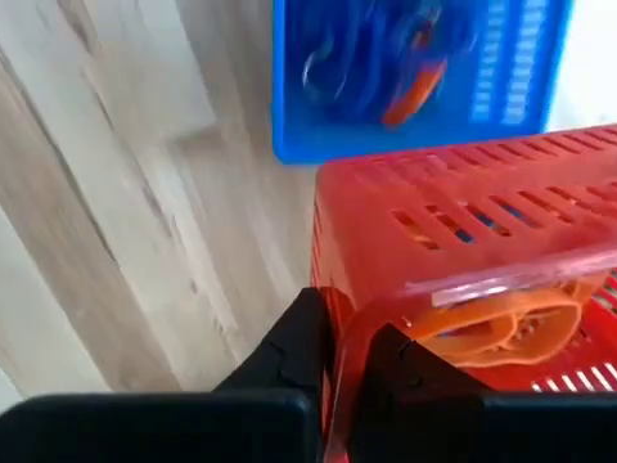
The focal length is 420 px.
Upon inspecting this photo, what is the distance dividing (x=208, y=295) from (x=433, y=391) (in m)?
0.241

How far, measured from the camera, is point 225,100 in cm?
24.0

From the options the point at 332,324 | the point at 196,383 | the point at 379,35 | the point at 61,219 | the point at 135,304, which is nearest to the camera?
the point at 332,324

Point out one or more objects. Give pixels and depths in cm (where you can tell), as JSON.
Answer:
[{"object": "red slotted plastic basket", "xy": [514, 245]}, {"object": "blue slotted plastic basket", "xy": [491, 106], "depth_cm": 25.6}]

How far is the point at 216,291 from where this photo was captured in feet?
0.924

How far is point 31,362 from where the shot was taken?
0.265 metres

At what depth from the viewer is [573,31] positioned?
282 millimetres

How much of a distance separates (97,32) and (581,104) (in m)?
0.322

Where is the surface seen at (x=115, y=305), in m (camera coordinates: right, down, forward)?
(-0.127, 0.049, 0.266)

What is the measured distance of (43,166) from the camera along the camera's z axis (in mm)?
226

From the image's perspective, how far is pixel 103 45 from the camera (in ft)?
0.700

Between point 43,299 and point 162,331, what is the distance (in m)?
0.077

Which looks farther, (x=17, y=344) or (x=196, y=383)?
(x=196, y=383)

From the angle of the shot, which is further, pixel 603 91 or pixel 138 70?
pixel 603 91

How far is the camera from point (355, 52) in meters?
0.222

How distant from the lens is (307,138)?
0.698 ft

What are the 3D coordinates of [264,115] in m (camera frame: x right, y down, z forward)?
(-0.027, -0.070, 0.249)

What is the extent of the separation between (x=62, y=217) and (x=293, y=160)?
0.146 meters
